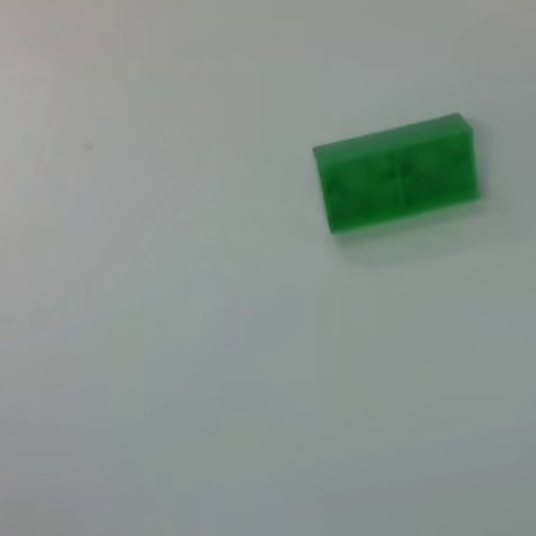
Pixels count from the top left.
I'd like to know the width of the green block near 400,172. Something like 0.7 inches.
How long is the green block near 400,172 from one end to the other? Somewhere around 1.2 inches.
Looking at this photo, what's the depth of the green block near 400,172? Around 8.8 inches.
